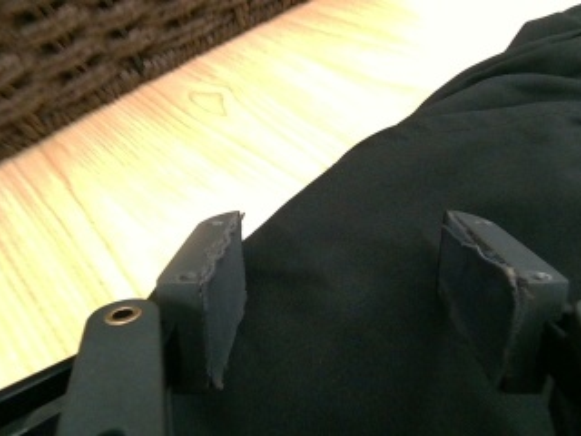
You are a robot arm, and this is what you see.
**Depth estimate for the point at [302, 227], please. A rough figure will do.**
11 cm

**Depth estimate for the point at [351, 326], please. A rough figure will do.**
10 cm

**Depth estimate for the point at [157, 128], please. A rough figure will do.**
16 cm

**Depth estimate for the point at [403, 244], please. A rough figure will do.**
11 cm

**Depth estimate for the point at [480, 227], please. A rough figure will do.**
8 cm

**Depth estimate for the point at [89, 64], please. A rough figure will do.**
16 cm

